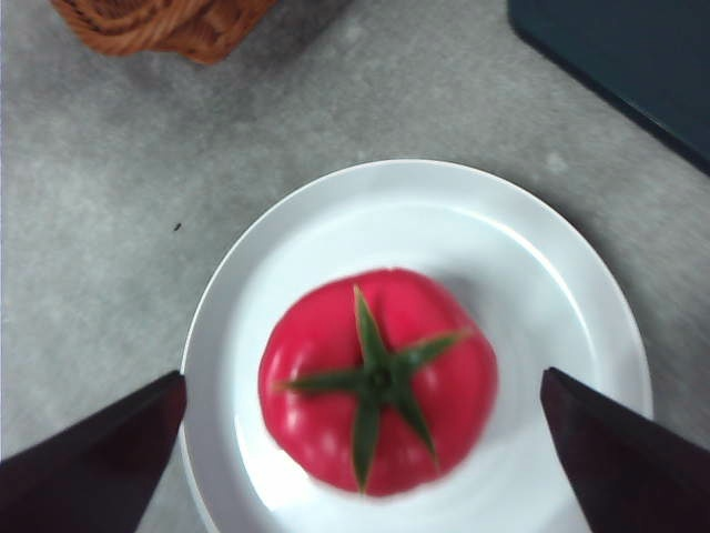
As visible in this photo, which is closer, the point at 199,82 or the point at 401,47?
the point at 401,47

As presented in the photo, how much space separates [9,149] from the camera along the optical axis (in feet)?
1.027

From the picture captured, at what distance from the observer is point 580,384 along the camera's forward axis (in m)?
0.110

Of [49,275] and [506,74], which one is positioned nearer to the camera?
[506,74]

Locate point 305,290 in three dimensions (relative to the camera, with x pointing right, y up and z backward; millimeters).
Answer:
(-27, -12, -230)

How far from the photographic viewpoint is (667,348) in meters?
0.189

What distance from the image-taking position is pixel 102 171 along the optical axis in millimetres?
287

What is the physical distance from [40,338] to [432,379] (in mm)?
230

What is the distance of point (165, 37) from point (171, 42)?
3.2cm

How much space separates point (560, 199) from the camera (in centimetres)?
21.2

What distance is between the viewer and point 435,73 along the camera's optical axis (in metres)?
0.242

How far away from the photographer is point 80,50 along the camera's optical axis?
31.5 cm

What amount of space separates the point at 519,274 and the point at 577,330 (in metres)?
0.030

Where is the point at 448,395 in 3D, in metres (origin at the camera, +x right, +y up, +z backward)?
(0.026, -0.040, -0.153)

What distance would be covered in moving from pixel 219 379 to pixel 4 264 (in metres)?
0.166

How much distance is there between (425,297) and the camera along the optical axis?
0.164m

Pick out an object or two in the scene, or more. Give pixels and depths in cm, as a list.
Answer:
- plate (533, 289): 20.1 cm
- tomato (377, 383): 15.2 cm

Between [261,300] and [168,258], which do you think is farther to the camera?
[168,258]
